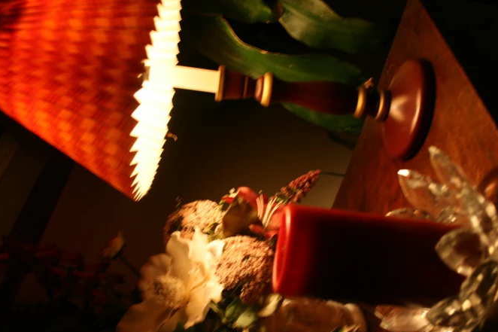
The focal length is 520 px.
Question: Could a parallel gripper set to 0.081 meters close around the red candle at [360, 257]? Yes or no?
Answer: yes

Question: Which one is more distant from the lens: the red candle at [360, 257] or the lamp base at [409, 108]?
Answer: the lamp base

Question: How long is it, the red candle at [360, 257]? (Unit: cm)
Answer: 12 centimeters

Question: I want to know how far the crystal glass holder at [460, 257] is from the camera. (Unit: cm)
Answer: 32 centimeters

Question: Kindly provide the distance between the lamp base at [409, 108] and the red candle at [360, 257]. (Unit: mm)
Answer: 181 millimeters

